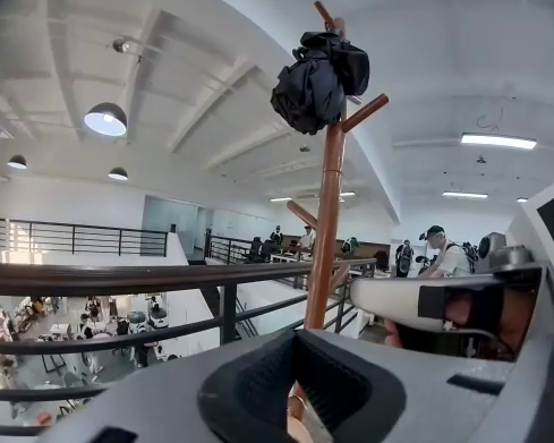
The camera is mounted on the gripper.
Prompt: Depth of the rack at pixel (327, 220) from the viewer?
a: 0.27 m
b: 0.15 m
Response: a

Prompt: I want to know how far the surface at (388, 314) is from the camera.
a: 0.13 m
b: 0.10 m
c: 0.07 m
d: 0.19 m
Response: b

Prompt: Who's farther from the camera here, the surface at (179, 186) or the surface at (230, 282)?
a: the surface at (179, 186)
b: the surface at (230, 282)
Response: a

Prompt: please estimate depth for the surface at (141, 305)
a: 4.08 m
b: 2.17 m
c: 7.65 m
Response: a

